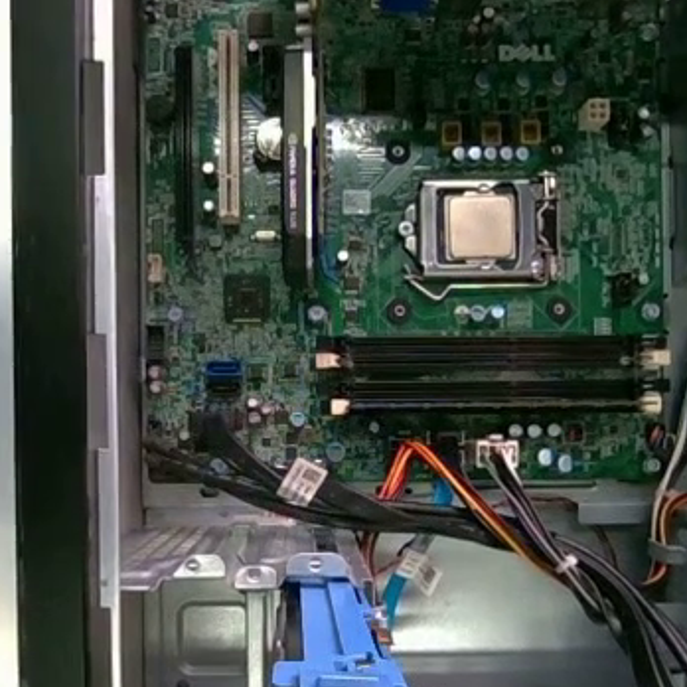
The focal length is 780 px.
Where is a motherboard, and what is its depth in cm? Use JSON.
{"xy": [403, 172], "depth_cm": 36.5}
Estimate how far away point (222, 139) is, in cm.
35.8
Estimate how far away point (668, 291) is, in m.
0.373
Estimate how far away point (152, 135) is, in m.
0.366
